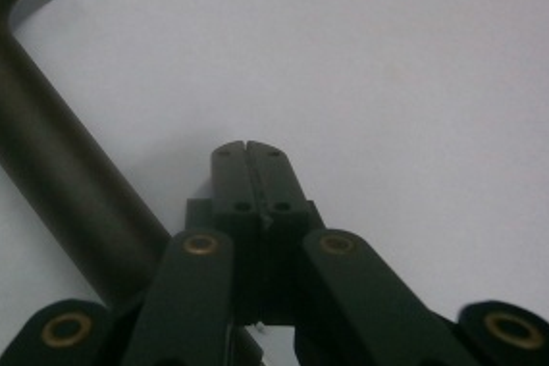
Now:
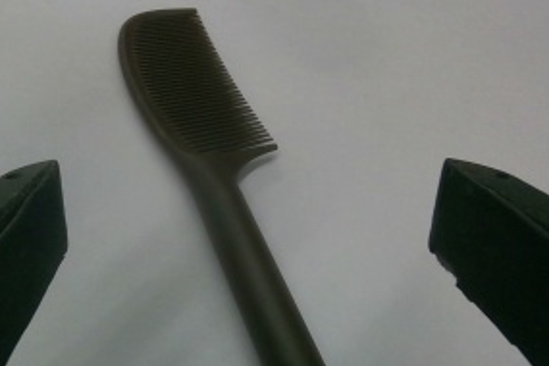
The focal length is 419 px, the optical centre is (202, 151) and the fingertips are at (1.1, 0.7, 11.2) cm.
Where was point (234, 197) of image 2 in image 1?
[7, 54]
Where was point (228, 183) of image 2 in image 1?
out of view
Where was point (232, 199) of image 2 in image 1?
[3, 57]
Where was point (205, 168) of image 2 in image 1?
out of view
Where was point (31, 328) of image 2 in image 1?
out of view
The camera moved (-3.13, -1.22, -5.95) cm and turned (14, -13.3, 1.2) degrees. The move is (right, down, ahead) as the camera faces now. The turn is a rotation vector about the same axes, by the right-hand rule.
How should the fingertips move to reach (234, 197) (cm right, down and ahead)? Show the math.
Match in image 1: (7, 54)
Lens distortion: small
Without the rotation = (7, 54) rotated by (-14, 13.3, -1.2) degrees = (118, 164)
Disparity in x = 118 - 234 = -116 px
Pixels from centre = 118 - 202 = -84 px
Depth = (focal length * move right - pixels from centre * move ahead) / disparity = (419 * (-3.13) - (-84) * (-5.95)) / (-116) = (-1311.47 - 499.8) / (-116) = -1811.27 / (-116) = 15.6 cm
Right of the camera = (x - centre x) * depth / focal length = (234 - 202) * 15.6 / 419 = 1.2 cm
Down from the camera = (y - centre y) * depth / focal length = (197 - 151) * 15.6 / 419 = 1.7 cm
Offset = (right, down, depth) - fingertips = (1.2, 1.7, 15.6) - (1.1, 0.7, 11.2) = (0.1, 1.0, 4.4) cm
Between the fingers? no
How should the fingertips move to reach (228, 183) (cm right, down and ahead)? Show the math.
Match in image 1: out of view, so can't triangulate
Estimated depth ≈ 16.8 cm
Right of the camera = (x - centre x) * depth / focal length = (228 - 202) * 16.8 / 419 = 1.0 cm
Down from the camera = (y - centre y) * depth / focal length = (183 - 151) * 16.8 / 419 = 1.3 cm
Offset = (right, down, depth) - fingertips = (1.0, 1.3, 16.8) - (1.1, 0.7, 11.2) = (-0.1, 0.6, 5.6) cm
Between the fingers? no
